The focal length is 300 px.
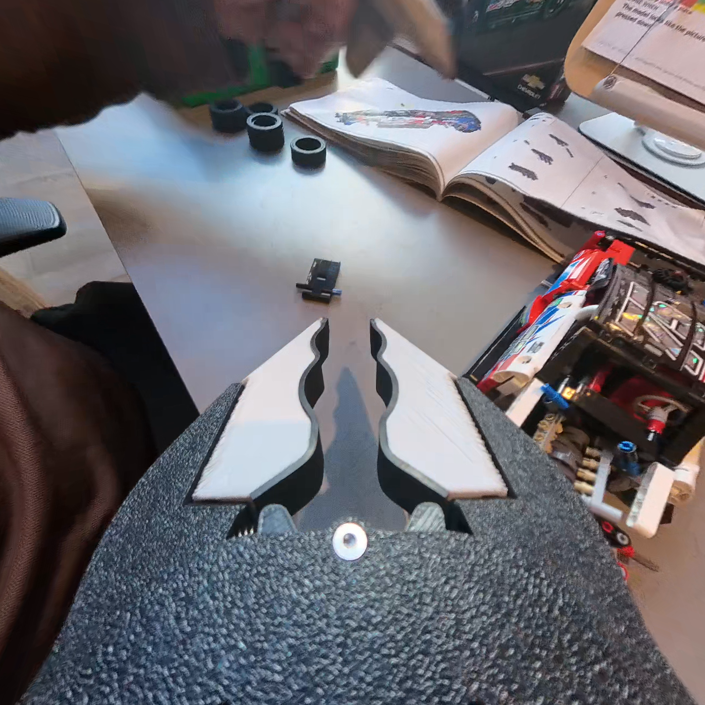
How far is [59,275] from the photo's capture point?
1076 mm

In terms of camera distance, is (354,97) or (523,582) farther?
(354,97)

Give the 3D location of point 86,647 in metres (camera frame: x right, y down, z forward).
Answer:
(-0.039, 0.043, 0.043)

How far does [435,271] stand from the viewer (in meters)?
0.282

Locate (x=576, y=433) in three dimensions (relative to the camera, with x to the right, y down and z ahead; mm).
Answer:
(132, 48, 174)

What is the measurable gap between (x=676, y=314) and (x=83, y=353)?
0.440 metres

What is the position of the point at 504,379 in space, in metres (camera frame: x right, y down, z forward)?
(0.099, 0.017, 0.192)

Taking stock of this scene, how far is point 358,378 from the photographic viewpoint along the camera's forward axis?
222 millimetres

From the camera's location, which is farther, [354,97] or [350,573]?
[354,97]

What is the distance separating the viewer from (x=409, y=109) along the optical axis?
0.407 metres

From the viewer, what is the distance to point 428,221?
1.048ft

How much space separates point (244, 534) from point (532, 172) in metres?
0.384

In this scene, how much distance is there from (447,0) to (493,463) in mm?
330

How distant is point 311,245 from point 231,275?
8.1 centimetres

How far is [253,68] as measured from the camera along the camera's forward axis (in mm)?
420

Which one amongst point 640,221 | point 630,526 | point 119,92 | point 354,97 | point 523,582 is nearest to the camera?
point 523,582

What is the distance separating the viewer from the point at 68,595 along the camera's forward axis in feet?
0.562

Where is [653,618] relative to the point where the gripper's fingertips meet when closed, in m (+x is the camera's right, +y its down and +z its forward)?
(0.164, 0.159, 0.008)

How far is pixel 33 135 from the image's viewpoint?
148.0 cm

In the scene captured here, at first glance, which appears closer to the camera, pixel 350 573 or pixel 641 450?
pixel 350 573

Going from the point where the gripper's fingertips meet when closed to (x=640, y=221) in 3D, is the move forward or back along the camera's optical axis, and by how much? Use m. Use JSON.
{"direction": "forward", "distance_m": 0.144}

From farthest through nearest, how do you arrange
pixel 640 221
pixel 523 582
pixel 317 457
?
pixel 640 221 → pixel 317 457 → pixel 523 582

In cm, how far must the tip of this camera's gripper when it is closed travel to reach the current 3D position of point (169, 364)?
27.4

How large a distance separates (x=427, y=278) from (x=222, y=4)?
249 mm

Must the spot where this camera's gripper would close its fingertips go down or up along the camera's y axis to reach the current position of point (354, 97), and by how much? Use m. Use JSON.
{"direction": "up", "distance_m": 0.358}

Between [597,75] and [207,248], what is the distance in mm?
503

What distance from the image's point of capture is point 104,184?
1.031ft
